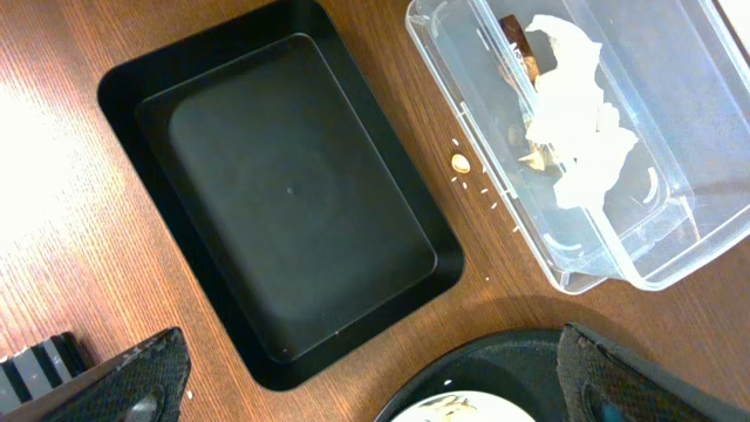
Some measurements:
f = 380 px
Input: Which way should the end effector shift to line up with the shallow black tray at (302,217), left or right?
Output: left
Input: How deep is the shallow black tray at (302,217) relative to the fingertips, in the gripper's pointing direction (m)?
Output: 0.223
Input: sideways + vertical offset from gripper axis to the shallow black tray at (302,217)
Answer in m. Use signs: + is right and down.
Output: -0.063, 0.077
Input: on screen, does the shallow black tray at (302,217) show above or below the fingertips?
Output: above
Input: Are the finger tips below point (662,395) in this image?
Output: no
